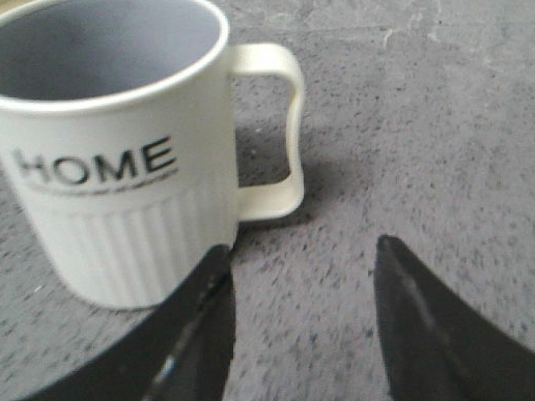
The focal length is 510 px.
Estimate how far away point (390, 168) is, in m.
0.260
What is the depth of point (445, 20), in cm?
39.3
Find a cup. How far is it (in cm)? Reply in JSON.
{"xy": [102, 84], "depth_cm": 20.8}
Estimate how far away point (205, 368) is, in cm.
8.5
